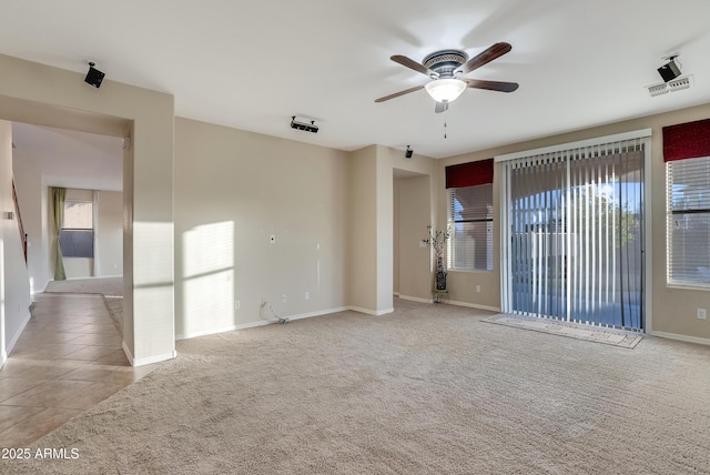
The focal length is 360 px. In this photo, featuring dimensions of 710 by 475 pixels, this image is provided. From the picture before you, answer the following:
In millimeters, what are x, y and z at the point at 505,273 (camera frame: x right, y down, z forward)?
(2476, 594, 5879)

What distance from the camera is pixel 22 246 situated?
226 inches

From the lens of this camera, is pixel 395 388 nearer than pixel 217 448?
No

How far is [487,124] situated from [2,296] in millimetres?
5891

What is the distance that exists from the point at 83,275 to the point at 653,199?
44.4 feet

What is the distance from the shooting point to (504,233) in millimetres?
5891

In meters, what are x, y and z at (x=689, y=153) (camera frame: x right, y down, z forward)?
(3.94, -0.99, 4.20)

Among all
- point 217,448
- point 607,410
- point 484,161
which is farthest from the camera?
point 484,161

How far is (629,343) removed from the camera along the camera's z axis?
4.17 metres

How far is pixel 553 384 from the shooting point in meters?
3.07

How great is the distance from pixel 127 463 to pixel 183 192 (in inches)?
126

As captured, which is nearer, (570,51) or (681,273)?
(570,51)

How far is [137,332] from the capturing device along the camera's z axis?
138 inches

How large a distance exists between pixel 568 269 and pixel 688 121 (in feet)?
7.31

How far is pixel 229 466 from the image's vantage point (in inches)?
77.2

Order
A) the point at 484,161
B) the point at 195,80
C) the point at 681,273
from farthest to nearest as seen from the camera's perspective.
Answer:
the point at 484,161, the point at 681,273, the point at 195,80

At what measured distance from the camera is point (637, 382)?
3.09 metres

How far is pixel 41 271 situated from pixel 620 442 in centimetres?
1094

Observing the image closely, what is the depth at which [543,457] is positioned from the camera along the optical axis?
2043 mm

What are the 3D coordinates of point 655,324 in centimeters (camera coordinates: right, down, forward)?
(376, 109, 448)

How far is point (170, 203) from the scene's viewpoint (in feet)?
12.2

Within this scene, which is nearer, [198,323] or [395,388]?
[395,388]

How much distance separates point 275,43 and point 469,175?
4.57m
